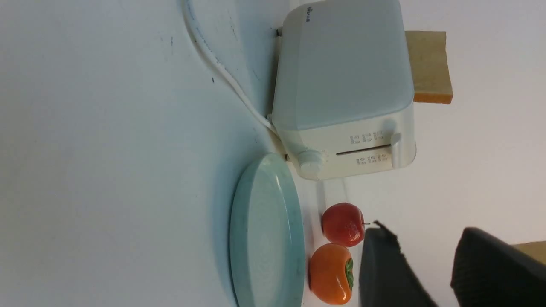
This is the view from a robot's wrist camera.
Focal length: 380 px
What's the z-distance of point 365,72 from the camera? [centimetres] roughly 42.3 cm
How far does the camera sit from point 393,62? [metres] roughly 0.419 m
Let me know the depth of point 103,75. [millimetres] roughly 194 mm
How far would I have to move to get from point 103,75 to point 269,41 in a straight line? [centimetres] roughly 32.2 cm
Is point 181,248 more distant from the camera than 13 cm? yes
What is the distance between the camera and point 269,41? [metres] roughly 0.488 m
